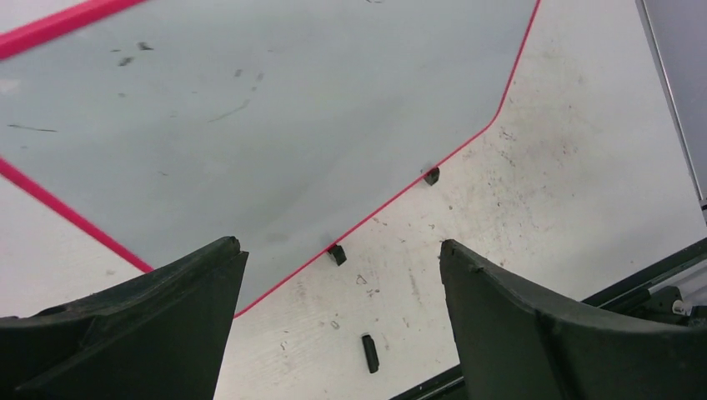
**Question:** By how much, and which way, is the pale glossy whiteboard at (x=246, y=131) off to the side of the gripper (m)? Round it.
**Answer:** My estimate is 0.06 m left.

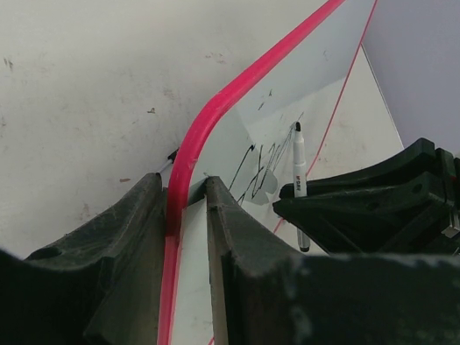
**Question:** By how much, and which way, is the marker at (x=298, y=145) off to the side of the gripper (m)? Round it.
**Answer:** My estimate is 0.08 m right.

